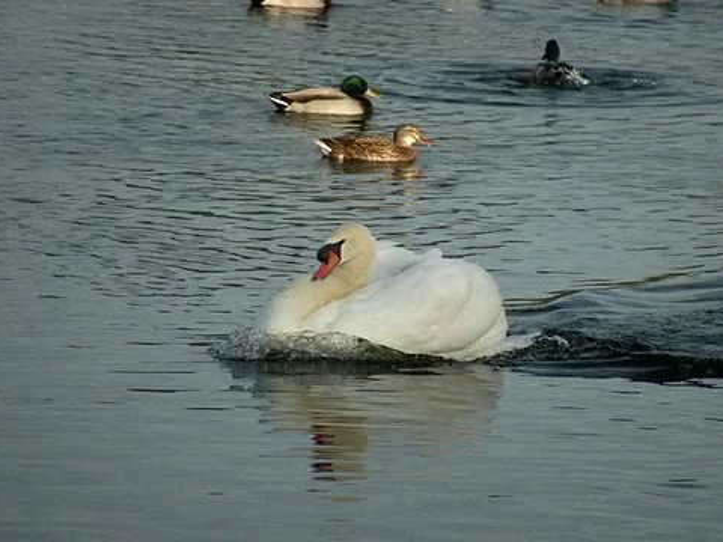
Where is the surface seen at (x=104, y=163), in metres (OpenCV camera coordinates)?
(-1.92, -0.81, 17.37)

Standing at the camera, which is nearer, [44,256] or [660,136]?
[44,256]

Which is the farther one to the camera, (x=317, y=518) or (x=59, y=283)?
(x=59, y=283)

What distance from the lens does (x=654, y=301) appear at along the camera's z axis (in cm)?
1288

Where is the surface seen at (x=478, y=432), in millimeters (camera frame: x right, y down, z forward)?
(491, 682, 9743)

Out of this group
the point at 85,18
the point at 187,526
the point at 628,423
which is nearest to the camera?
the point at 187,526

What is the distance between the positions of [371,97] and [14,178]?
577 cm

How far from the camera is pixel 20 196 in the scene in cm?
1584

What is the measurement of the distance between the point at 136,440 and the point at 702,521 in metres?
2.40

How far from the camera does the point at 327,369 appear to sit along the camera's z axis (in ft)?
36.3

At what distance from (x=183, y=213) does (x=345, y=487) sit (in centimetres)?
688

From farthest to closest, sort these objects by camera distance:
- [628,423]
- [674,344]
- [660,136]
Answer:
1. [660,136]
2. [674,344]
3. [628,423]

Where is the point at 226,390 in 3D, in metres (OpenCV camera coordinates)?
(-0.61, 0.54, 10.53)

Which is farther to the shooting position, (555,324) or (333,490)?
(555,324)

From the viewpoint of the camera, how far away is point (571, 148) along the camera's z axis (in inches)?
745

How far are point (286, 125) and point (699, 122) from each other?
12.0 ft

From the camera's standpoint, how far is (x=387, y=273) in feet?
38.8

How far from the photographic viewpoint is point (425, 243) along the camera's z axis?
1477 centimetres

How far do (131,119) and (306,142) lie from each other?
1.48 m

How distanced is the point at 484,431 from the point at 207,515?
192 centimetres

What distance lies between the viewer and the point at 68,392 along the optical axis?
10220 millimetres

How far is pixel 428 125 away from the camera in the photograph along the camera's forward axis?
20383 mm

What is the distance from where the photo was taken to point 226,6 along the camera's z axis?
28660mm
